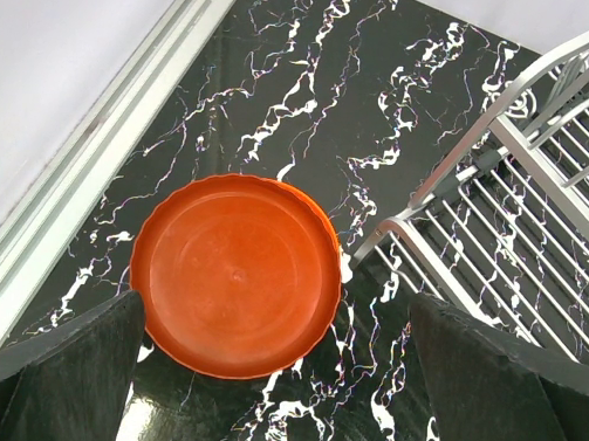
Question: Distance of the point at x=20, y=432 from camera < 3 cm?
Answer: No.

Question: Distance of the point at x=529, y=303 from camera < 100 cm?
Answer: Yes.

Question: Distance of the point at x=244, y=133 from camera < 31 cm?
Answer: No.

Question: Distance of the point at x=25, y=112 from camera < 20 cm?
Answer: No.

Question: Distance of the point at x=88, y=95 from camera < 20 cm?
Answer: No.

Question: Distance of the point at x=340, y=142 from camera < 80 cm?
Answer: Yes.

